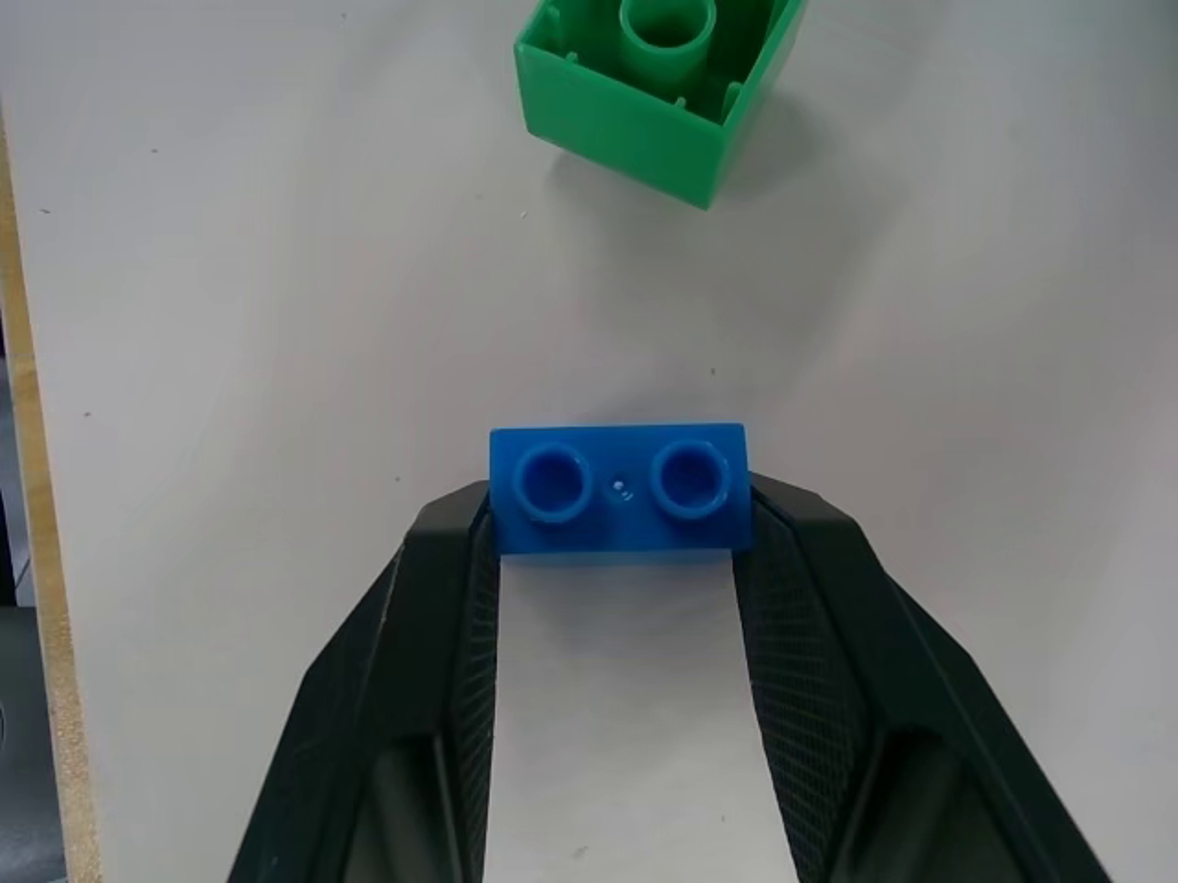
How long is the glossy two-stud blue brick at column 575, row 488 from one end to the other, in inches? 1.3
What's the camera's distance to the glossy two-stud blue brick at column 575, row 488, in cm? 9.1
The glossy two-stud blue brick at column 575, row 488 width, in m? 0.015
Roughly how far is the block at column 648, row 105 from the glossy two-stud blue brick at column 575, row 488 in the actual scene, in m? 0.054
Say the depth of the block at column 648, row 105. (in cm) 10.0
